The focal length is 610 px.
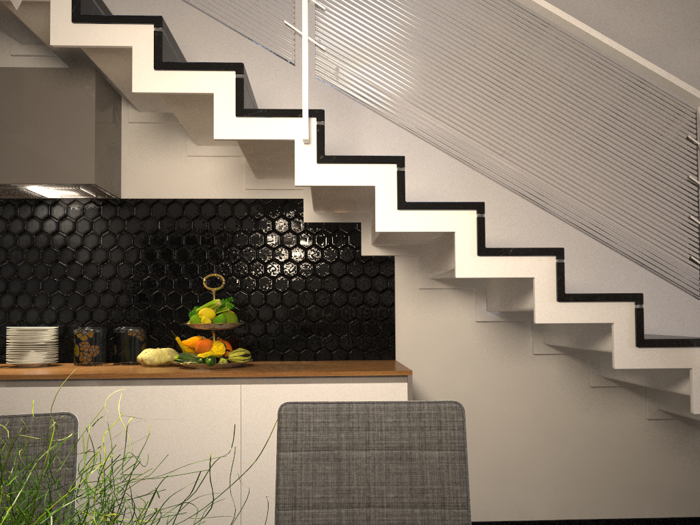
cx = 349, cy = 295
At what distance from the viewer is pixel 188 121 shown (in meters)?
2.68

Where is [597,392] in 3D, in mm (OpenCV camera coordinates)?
(1284, 499, 3137)

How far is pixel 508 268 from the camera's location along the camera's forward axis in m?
2.23

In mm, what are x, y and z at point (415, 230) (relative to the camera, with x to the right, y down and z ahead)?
(239, -239, 2220)

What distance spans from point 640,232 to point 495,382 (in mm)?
1181

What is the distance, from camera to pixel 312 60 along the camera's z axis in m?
3.13

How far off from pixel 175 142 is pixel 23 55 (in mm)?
875

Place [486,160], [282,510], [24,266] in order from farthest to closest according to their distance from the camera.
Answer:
[24,266] > [486,160] > [282,510]

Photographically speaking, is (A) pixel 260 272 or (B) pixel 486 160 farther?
(A) pixel 260 272

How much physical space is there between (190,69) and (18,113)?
40.8 inches

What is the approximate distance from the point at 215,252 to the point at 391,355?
1033 mm

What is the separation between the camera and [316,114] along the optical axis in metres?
2.21

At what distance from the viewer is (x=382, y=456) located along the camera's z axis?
1.36 m

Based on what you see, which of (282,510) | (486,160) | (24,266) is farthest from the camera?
(24,266)

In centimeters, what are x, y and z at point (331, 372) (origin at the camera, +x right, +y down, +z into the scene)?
(-8, 31, 247)

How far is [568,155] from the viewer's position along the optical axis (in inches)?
86.6

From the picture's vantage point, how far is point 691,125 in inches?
87.5

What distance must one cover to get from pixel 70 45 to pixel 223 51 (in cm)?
105

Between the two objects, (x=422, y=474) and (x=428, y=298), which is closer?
(x=422, y=474)

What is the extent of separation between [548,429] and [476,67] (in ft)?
6.12

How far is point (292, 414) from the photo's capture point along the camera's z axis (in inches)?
54.3

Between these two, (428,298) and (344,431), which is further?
(428,298)

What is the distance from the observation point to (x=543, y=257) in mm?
2238
